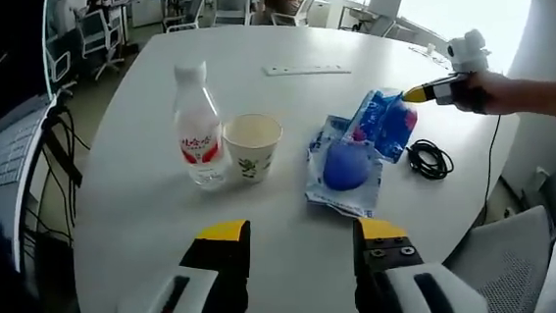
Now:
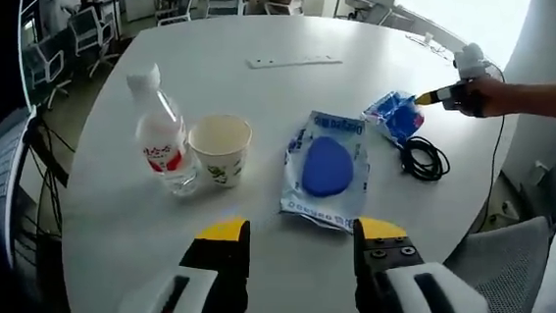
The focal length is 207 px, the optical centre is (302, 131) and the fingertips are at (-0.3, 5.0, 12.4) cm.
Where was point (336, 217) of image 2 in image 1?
[355, 208]
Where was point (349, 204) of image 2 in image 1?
[366, 197]
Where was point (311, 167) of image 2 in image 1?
[331, 164]
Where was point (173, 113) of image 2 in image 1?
[214, 107]
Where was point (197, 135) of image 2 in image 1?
[231, 130]
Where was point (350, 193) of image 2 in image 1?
[366, 188]
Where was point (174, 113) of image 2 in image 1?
[214, 107]
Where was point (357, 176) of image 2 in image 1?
[371, 173]
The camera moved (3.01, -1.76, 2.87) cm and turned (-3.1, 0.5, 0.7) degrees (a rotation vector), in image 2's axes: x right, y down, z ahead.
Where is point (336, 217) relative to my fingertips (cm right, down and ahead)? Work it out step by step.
Same point in image 1: (355, 208)
Lens distortion: small
Corrected for the turn = (355, 208) rotated by (3.1, -0.5, -0.7) degrees = (353, 195)
Disparity in y = 195 - 217 = -22 px
Pixels from centre = 195 - 131 = 64 px
Depth = (focal length * move down - pixels from centre * move ahead) / disparity = (207 * (-1.76) - 64 * 2.87) / (-22) = (-364.32 - 183.68) / (-22) = -548 / (-22) = 24.9 cm
Right of the camera ~ 4.4 cm
Down from the camera ~ 11.2 cm
From the fingertips = (right, down, depth) - fingertips = (4.4, 11.2, 24.9) - (-0.3, 5.0, 12.4) = (4.7, 6.2, 12.5) cm
Is that point where the fingertips would close? no
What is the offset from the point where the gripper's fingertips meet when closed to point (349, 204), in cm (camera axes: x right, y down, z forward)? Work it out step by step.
Same point in image 1: (366, 197)
Lens distortion: small
Corrected for the turn = (366, 197) rotated by (3.1, -0.5, -0.7) degrees = (364, 184)
Disparity in y = 184 - 204 = -20 px
Pixels from centre = 184 - 131 = 53 px
Depth = (focal length * move down - pixels from centre * move ahead) / disparity = (207 * (-1.76) - 53 * 2.87) / (-20) = (-364.32 - 152.11) / (-20) = -516.43 / (-20) = 25.8 cm
Right of the camera ~ 6.3 cm
Down from the camera ~ 9.8 cm
From the fingertips = (right, down, depth) - fingertips = (6.3, 9.8, 25.8) - (-0.3, 5.0, 12.4) = (6.6, 4.8, 13.4) cm
Is that point where the fingertips would close? no
